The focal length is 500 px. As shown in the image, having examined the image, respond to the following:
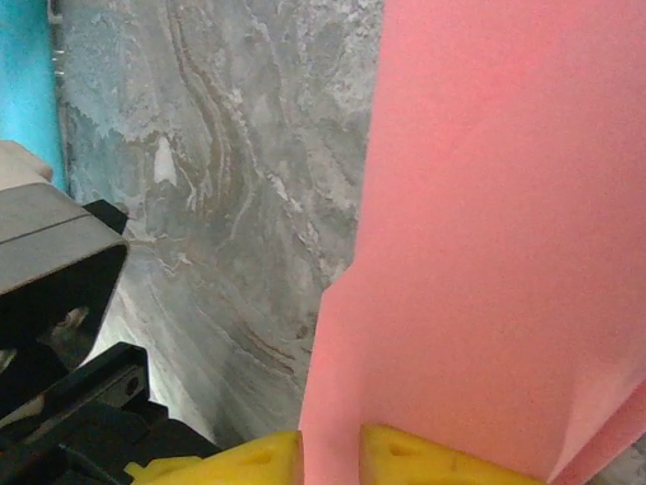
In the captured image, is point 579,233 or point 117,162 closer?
point 579,233

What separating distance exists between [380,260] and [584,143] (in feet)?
0.132

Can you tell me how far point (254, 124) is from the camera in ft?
0.449

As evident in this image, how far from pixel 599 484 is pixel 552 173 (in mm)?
45

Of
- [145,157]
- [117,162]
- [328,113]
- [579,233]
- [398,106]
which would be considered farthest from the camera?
[117,162]

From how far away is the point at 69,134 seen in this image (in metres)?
0.299

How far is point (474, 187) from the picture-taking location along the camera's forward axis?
7.5 centimetres

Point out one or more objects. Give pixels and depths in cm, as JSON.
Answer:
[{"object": "paper", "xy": [529, 213], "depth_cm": 6.9}]

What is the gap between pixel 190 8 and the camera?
16.3 centimetres

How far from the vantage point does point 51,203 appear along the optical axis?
0.099 m

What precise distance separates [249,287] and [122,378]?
0.055 metres

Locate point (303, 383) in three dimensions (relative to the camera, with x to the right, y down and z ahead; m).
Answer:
(-0.005, 0.036, 0.126)

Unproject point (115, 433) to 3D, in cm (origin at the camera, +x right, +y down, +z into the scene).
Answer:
(-5.5, 5.0, 12.8)

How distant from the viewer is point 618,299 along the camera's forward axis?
6.2 centimetres

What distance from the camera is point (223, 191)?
0.153 metres

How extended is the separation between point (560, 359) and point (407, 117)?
47 mm

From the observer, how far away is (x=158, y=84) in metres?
0.188

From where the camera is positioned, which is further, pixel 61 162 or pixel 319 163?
pixel 61 162
